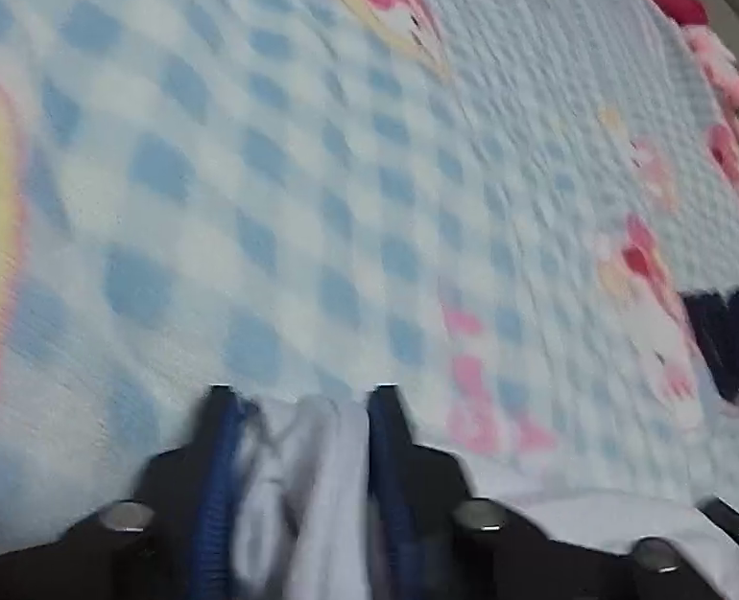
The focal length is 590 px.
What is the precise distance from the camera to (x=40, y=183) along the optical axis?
0.095 metres

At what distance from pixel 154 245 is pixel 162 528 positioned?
0.061m

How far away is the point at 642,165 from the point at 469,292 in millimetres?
561

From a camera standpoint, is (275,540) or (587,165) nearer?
(275,540)

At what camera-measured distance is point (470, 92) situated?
0.306 meters

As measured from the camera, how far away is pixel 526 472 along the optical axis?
7.49 inches

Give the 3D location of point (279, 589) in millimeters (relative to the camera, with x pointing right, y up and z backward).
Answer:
(-13, -48, -88)

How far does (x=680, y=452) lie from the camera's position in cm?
30.9

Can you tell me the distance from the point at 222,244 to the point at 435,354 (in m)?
0.078

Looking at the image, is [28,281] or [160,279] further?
[160,279]

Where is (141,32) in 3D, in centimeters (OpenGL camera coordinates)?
(-5.7, 6.8, -13.1)

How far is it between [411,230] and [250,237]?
0.234 ft

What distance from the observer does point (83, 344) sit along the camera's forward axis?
93 millimetres

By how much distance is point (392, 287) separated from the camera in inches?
6.97

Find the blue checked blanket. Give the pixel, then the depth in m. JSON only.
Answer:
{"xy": [217, 48], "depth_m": 0.155}

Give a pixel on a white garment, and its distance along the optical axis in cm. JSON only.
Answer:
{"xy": [313, 556], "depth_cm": 8.7}

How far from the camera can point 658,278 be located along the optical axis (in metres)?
0.451

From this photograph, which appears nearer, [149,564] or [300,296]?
[149,564]

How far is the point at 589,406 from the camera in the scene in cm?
25.3
